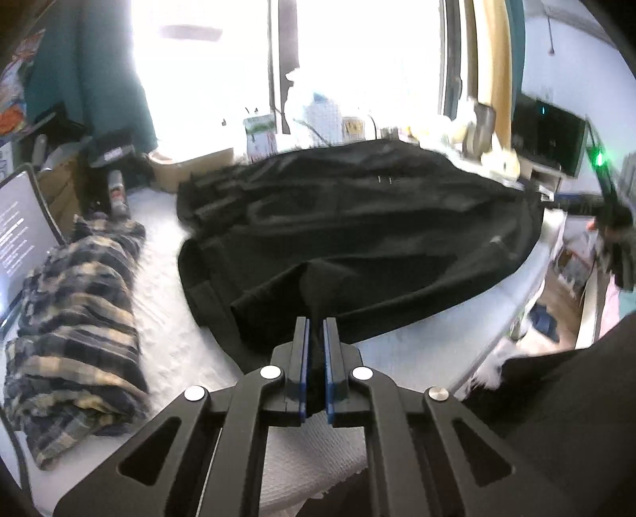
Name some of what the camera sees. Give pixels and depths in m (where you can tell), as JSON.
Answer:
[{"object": "rolled navy-and-tan plaid cloth", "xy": [80, 330]}, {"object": "lit laptop screen", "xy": [20, 239]}, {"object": "black fabric pants", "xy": [358, 223], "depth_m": 0.224}, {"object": "white textured table cover", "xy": [167, 338], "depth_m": 0.148}]

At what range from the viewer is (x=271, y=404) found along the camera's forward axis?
0.214 feet

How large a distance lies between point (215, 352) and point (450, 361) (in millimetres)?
156

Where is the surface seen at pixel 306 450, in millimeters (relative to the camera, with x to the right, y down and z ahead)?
(-4, 98, 99)

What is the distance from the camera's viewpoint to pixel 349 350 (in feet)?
0.301

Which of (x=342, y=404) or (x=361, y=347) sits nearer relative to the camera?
(x=342, y=404)

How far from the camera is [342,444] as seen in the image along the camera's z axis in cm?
10.1

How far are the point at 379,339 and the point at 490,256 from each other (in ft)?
0.453

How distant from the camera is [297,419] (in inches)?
2.49

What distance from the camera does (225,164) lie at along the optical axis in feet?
1.339

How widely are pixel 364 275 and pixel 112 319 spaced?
0.626 ft

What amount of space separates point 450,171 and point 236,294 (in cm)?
39.2

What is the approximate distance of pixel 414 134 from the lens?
0.557m

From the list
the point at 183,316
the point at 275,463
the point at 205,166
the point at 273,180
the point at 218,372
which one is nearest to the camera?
the point at 275,463

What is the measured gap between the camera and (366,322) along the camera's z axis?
0.143 metres

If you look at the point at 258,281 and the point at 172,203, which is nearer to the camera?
the point at 258,281

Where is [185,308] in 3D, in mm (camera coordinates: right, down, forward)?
(-103, 36, 172)

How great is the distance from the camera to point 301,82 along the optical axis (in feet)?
1.621
